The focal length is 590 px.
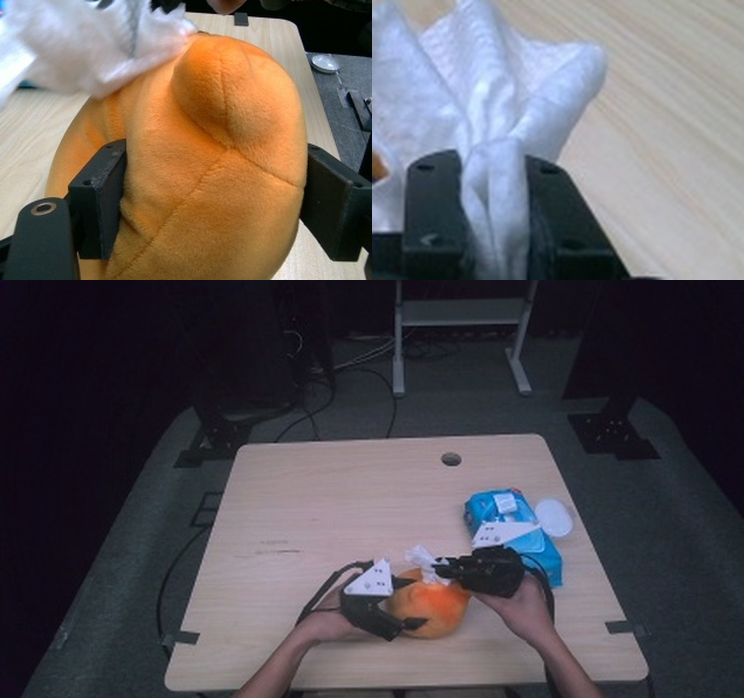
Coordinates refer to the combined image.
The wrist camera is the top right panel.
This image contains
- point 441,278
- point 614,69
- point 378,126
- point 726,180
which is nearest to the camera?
point 441,278

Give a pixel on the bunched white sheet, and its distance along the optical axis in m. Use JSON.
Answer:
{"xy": [487, 123], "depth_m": 0.108}

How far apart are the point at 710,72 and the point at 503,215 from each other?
0.756ft

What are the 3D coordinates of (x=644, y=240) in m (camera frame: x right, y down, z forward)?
(0.032, 0.038, 0.237)

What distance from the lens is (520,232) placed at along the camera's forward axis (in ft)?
0.290

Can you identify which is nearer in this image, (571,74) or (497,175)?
(497,175)

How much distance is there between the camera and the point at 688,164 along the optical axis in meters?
0.263

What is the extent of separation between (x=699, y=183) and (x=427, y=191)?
187 mm

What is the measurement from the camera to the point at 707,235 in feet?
0.789

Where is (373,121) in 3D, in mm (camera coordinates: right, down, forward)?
(-38, -4, 119)

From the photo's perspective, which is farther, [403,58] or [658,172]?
[658,172]

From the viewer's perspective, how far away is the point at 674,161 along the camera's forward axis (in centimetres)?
26.4

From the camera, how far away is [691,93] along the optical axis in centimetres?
29.1

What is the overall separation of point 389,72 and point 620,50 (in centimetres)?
20.9

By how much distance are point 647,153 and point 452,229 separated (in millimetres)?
196

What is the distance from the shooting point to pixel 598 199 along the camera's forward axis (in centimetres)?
24.9

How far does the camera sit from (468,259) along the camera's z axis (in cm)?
8.1

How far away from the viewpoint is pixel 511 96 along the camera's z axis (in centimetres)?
11.2
